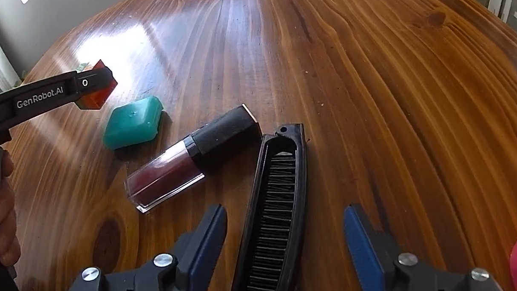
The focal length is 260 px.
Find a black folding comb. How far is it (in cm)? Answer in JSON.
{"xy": [269, 253], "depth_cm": 10.8}
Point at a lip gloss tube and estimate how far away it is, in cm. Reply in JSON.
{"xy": [212, 144], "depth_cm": 14.4}
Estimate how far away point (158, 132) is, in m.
0.185
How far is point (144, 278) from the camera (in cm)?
6.4
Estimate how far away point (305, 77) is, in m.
0.199
